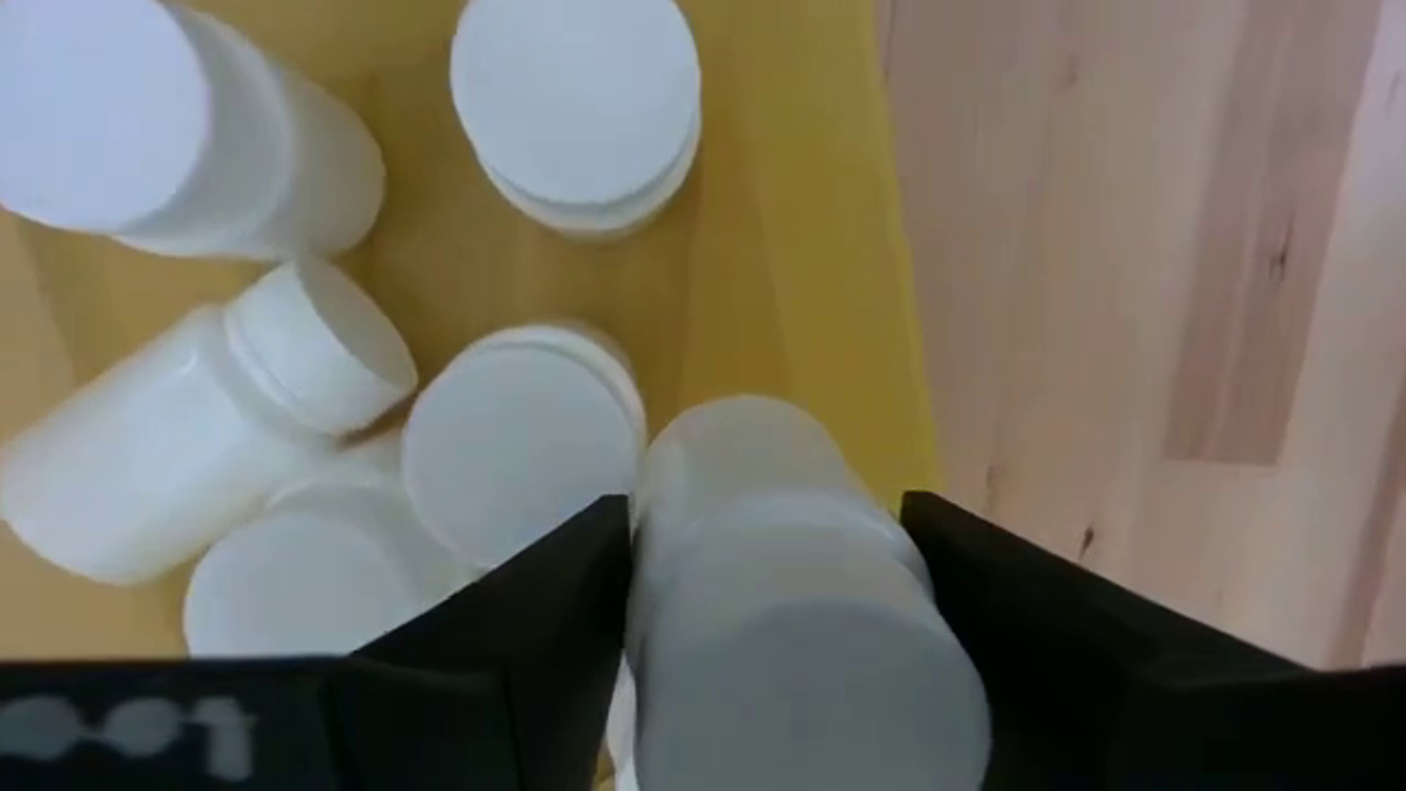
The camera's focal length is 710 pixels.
object width the cap at (319, 348) ... 0.034 metres
dist the cap at (319, 348) to the bottle at (222, 409) ... 0.022 metres
